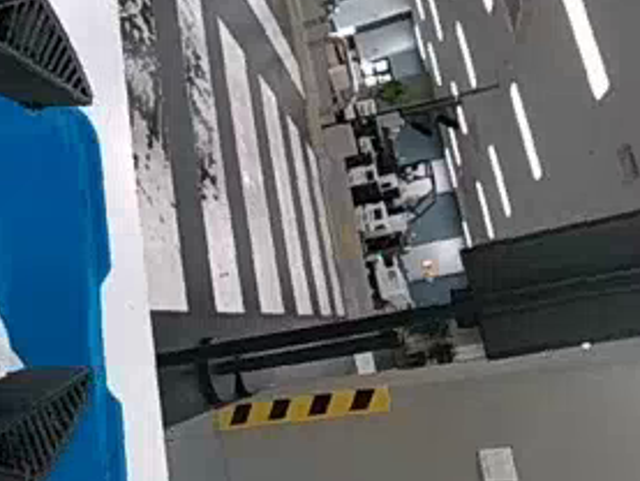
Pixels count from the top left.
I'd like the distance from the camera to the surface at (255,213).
About 3.607 m from the camera.
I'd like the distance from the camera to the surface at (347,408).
About 2.232 m from the camera.
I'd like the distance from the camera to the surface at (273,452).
About 2.263 m from the camera.
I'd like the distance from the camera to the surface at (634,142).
About 3.888 m from the camera.
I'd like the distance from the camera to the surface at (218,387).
About 2.355 m from the camera.
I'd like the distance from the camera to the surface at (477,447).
About 2.089 m from the camera.
